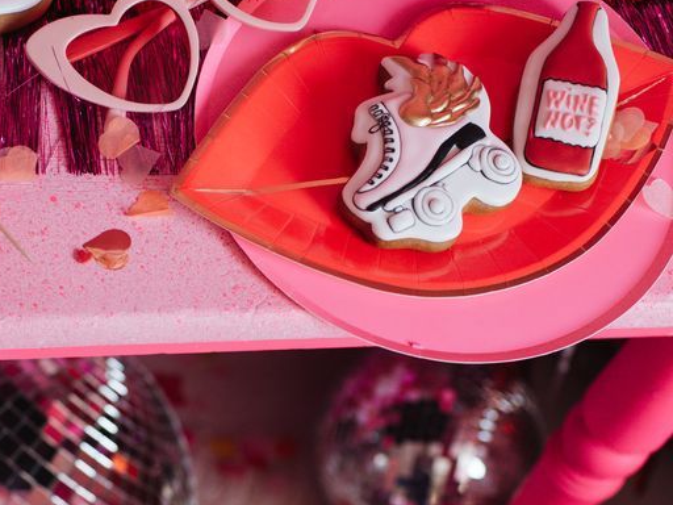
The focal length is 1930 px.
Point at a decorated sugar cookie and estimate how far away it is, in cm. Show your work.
Location: (426, 155)
Endpoints: (410, 246), (443, 58)
Size in the image = sqrt((443 - 410)^2 + (246 - 58)^2) = 191 px
True size ≈ 8.8 cm
Distance = focal length * true size / size in the image = 1930 * 8.8 / 191 = 88.9 cm
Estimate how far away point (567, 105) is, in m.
0.90
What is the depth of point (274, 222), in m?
0.89
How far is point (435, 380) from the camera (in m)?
1.24
